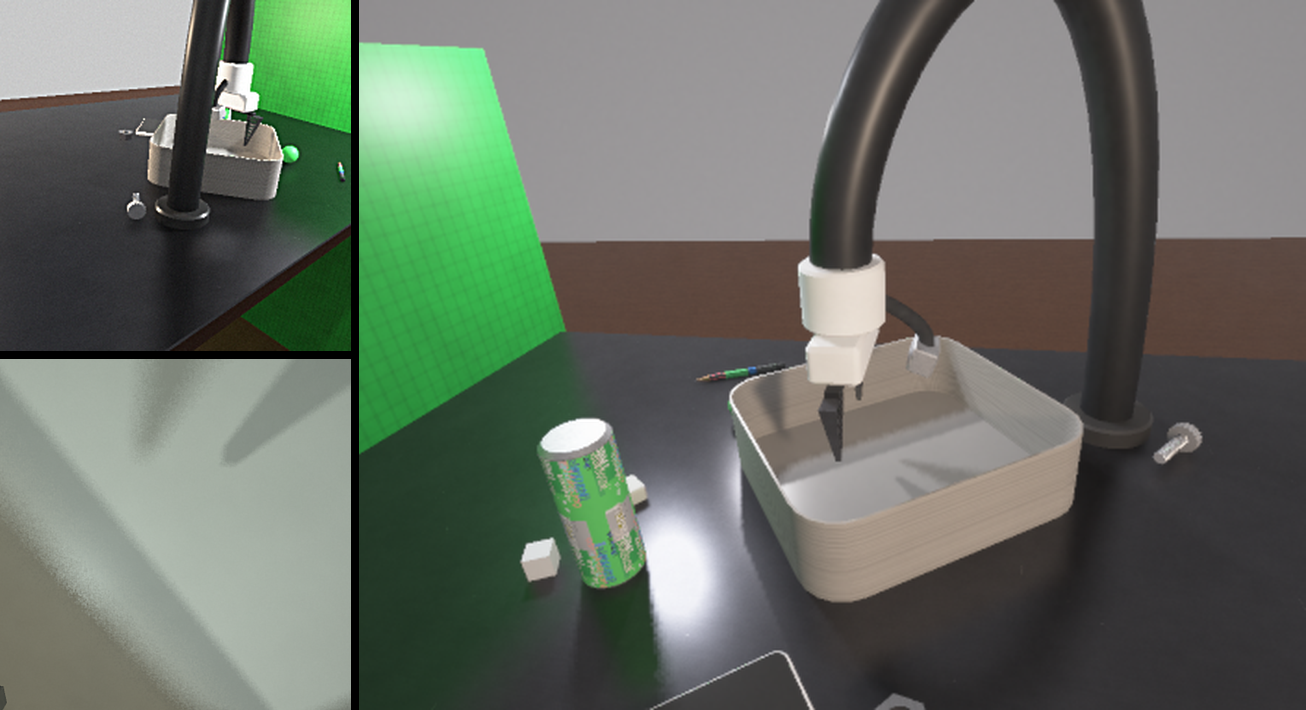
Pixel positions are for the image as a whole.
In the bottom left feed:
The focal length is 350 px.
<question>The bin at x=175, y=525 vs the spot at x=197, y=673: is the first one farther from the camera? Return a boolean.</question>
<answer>False</answer>
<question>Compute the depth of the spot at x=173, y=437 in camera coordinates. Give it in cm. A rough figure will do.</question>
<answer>The camera is separated from the spot at x=173, y=437 by 11 cm.</answer>
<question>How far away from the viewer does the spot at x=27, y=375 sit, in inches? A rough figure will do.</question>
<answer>The spot at x=27, y=375 sits 4 in from the camera.</answer>
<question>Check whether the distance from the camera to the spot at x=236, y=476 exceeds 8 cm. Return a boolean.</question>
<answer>True</answer>
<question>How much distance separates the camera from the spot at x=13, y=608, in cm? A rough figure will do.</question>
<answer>The z-distance from the camera to the spot at x=13, y=608 is 14 cm.</answer>
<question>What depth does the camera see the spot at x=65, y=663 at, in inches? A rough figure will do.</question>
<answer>In camera coordinates, the spot at x=65, y=663 has a depth of 6 in.</answer>
